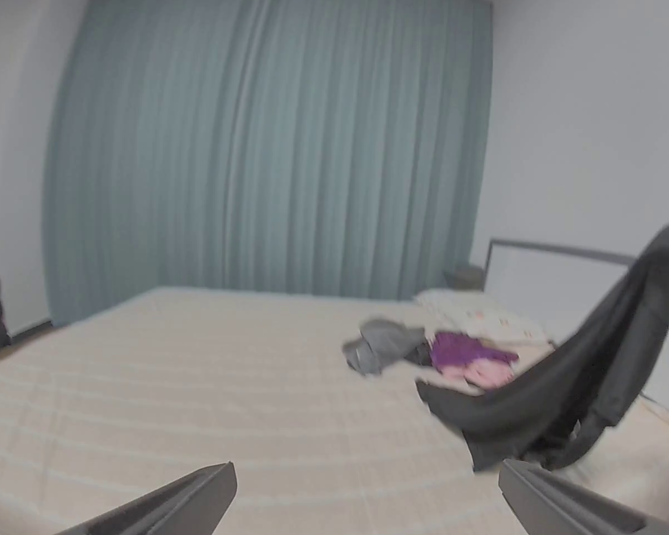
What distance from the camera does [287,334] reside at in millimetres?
984

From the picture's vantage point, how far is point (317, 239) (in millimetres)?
1918

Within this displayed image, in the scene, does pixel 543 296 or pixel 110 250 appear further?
pixel 110 250

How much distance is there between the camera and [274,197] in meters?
1.88

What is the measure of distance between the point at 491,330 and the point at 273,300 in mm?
1049

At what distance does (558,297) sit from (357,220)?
1274mm

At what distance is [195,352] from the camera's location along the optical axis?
78.0 cm

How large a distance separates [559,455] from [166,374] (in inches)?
33.18

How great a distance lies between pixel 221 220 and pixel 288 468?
174.9cm

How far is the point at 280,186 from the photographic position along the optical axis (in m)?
1.87

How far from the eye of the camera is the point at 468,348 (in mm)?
734

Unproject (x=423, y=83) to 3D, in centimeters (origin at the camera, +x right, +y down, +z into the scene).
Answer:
(56.9, -129.5, 181.6)

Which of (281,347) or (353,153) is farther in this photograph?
(353,153)

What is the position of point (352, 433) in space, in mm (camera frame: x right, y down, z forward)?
(29, 308, 478)

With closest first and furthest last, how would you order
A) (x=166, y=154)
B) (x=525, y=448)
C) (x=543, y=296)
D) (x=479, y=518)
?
(x=479, y=518) → (x=525, y=448) → (x=543, y=296) → (x=166, y=154)

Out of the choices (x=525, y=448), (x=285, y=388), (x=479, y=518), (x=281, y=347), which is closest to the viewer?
(x=479, y=518)

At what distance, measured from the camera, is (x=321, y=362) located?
780mm

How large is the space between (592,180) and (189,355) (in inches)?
63.89

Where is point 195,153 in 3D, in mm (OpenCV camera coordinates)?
(-911, -772, 1816)

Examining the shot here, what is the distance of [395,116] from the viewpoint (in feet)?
6.04

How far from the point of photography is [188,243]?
1886mm

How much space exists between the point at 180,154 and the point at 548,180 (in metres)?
2.17

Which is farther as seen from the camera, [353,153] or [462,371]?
[353,153]
